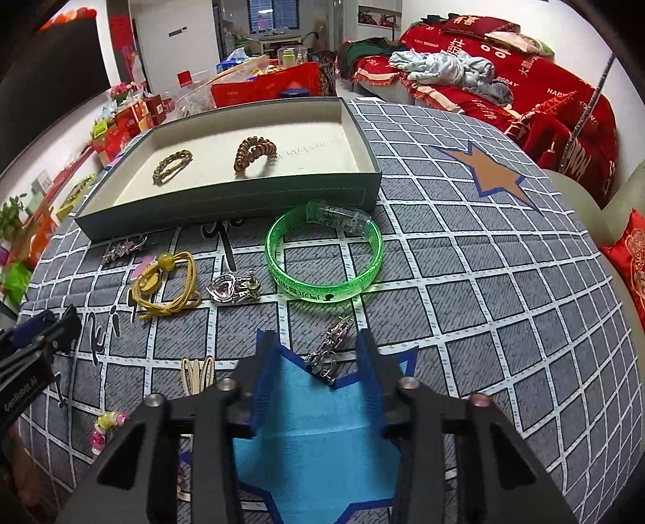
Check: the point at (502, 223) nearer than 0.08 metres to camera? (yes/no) No
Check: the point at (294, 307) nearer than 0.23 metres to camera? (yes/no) Yes
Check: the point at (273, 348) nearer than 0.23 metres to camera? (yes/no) Yes
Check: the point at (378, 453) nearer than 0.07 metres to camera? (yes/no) No
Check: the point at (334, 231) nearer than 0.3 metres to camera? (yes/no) Yes
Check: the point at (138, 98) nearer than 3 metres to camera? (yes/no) Yes
